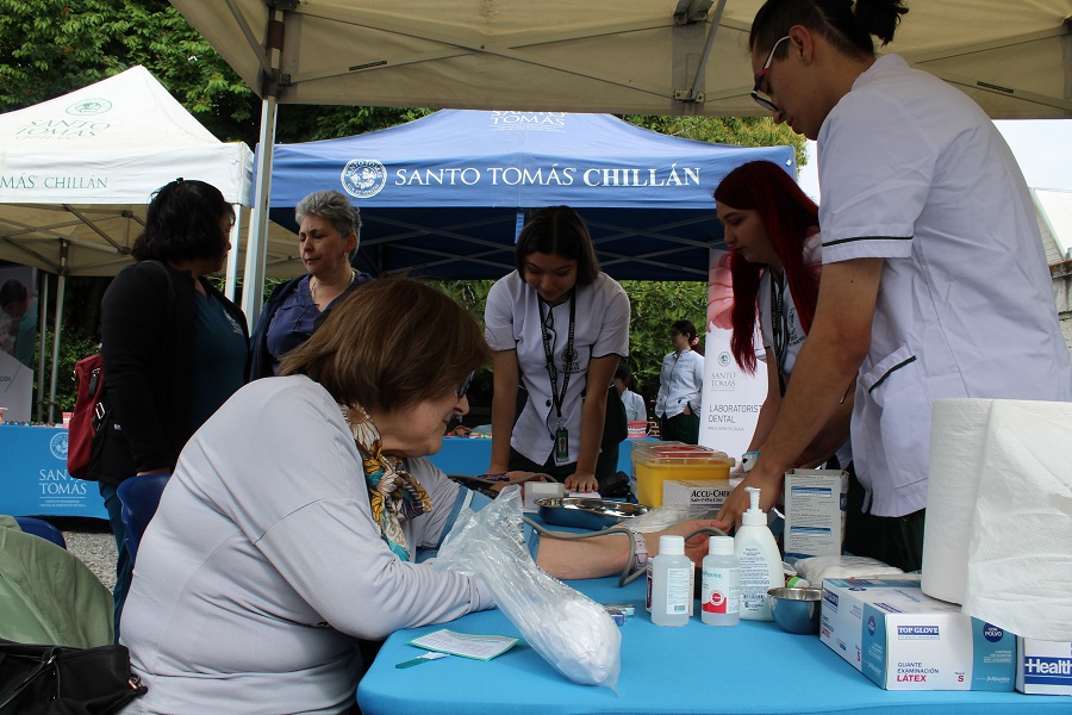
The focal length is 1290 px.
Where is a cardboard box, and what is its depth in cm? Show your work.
Location: (912, 636)
Endpoints: (824, 605), (1013, 672)
Apparent span = sqrt((1013 - 824)^2 + (672 - 605)^2) = 201 px
Real span ≈ 22.4 cm
Depth = focal length * real span / apparent span = 1290 * 22.4 / 201 = 143.8 cm
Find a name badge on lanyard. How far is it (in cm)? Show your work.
Location: (555, 373)
Endpoints: (561, 464), (569, 294)
Apparent span = sqrt((569 - 561)^2 + (464 - 294)^2) = 170 px
Real span ≈ 45.1 cm
Depth = focal length * real span / apparent span = 1290 * 45.1 / 170 = 342.2 cm
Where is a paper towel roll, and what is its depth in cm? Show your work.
Location: (952, 492)
Endpoints: (942, 600), (964, 399)
Apparent span = sqrt((964 - 942)^2 + (600 - 399)^2) = 202 px
Real span ≈ 23.5 cm
Depth = focal length * real span / apparent span = 1290 * 23.5 / 202 = 150.1 cm
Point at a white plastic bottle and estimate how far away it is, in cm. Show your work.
Location: (756, 561)
Endpoints: (752, 486), (760, 620)
Apparent span = sqrt((760 - 752)^2 + (620 - 486)^2) = 134 px
Real span ≈ 17.9 cm
Depth = focal length * real span / apparent span = 1290 * 17.9 / 134 = 172.3 cm
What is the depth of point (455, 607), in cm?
170.2
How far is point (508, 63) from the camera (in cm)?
398.5
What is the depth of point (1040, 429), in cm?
145.1
